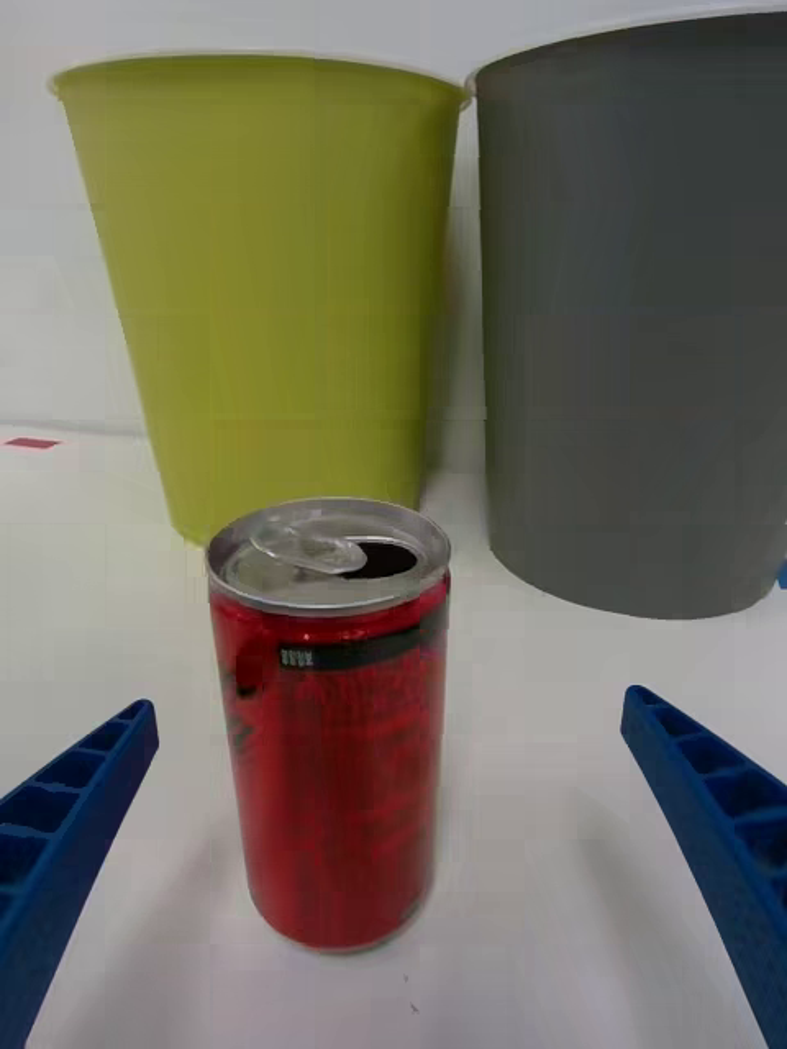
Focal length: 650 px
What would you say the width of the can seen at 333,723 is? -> roughly 0.048 m
